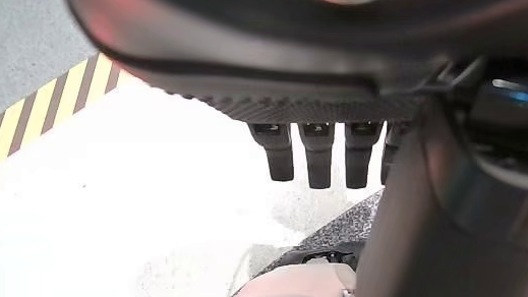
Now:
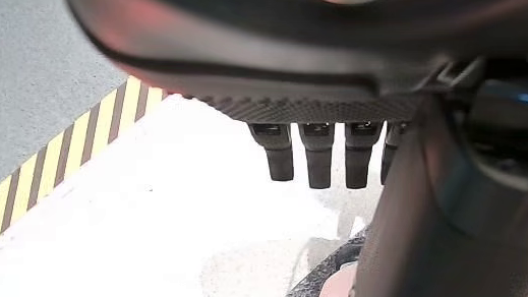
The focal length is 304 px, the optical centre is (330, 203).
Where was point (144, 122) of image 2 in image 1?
[86, 113]
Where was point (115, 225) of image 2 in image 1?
[40, 221]
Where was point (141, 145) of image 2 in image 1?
[78, 138]
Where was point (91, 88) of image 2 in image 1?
[28, 76]
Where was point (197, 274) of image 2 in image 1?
[128, 277]
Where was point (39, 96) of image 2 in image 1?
out of view
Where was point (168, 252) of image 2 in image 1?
[97, 253]
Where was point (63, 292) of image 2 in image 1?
out of view
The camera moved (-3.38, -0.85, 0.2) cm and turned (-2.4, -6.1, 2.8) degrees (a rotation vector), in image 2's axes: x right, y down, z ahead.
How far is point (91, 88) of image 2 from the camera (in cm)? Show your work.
Same point in image 1: (28, 76)
Lens distortion: too large to triangulate
Depth ≈ 55.6 cm
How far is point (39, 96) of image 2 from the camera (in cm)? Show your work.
Same point in image 1: out of view, so can't triangulate
Depth ≈ 55.7 cm
